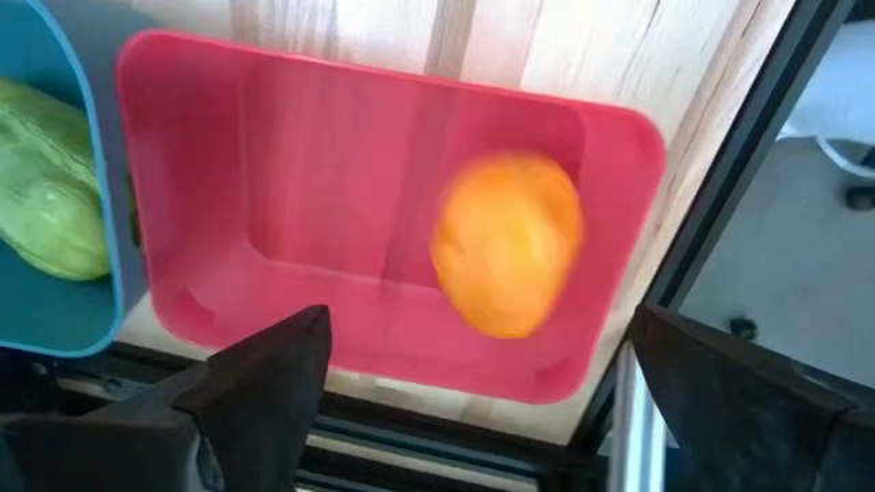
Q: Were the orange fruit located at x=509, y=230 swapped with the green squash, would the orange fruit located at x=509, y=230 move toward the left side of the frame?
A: Yes
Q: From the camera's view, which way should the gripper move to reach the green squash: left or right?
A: Left
